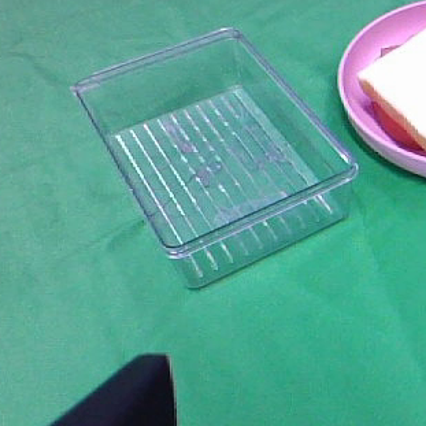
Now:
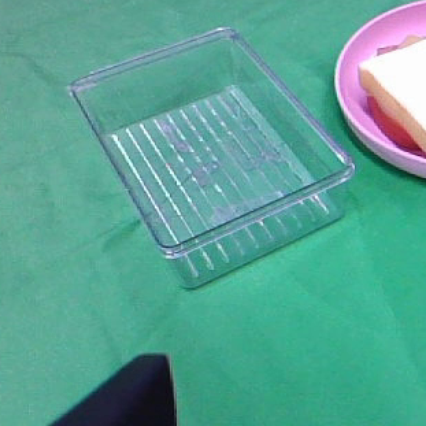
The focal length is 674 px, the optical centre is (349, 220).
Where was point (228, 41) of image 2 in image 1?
[231, 42]
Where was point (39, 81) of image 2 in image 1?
[42, 81]
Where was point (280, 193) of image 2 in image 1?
[283, 194]
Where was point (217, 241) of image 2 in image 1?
[221, 242]
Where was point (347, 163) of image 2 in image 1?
[351, 163]
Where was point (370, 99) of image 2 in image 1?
[372, 99]
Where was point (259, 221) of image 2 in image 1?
[263, 221]
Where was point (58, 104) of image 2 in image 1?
[61, 105]
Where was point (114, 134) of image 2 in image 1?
[118, 135]
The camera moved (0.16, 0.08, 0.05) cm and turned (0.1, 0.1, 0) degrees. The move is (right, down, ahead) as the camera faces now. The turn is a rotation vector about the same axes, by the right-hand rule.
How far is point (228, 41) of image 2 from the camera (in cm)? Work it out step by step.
Same point in image 1: (231, 42)
Lens distortion: small
With the camera's turn undone = (231, 42) rotated by (-0.1, -0.1, 0) degrees = (230, 43)
Parallax in x = 230 - 228 = 2 px, too small to triangulate
Depth ~ 54.0 cm
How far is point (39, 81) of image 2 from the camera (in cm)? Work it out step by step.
Same point in image 1: (42, 81)
Lens distortion: small
With the camera's turn undone = (42, 81) rotated by (-0.1, -0.1, 0) degrees = (41, 82)
Parallax in x = 41 - 39 = 2 px, too small to triangulate
Depth ~ 57.7 cm
